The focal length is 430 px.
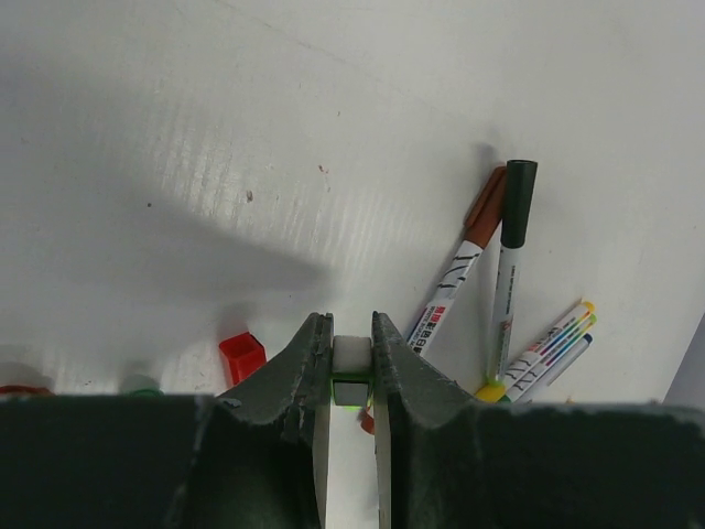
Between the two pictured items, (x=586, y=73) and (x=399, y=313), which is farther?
(x=586, y=73)

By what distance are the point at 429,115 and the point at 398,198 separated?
0.03 metres

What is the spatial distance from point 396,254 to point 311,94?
0.07 meters

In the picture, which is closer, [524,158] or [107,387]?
[107,387]

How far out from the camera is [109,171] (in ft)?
0.36

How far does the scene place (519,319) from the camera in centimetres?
26.2

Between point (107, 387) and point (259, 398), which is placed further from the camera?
point (107, 387)

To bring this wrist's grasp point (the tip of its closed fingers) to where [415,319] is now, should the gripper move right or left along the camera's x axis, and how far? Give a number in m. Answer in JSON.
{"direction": "right", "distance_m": 0.029}

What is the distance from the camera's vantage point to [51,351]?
0.12m

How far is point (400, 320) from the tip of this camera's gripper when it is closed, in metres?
0.05

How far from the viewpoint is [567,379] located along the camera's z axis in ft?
1.12

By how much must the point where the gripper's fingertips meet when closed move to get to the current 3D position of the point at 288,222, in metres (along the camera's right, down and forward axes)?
(-0.022, -0.034, -0.004)

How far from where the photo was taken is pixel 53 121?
0.10 m

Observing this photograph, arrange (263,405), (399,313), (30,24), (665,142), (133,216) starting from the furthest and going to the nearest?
(665,142) > (399,313) > (133,216) > (30,24) > (263,405)

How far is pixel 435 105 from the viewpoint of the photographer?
16.7cm

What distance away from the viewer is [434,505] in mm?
47

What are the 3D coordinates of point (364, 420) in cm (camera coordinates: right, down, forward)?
(0.5, 7.1, 20.1)

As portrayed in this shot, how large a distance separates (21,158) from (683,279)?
0.54 m

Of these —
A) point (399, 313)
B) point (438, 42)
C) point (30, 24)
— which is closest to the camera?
point (30, 24)

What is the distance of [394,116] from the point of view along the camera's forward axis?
0.16m

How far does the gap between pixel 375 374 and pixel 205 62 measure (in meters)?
0.09

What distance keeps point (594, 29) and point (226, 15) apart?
0.19 metres

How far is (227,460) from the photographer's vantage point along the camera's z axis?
3.8 centimetres

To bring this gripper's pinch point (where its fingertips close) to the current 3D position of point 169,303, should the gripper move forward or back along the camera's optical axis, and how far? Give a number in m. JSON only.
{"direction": "back", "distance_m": 0.019}

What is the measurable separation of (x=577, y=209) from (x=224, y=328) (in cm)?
22.1

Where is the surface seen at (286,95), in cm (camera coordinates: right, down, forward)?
(-2.0, -5.3, 13.1)

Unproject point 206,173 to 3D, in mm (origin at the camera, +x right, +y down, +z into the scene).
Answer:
(-42, -28, 125)
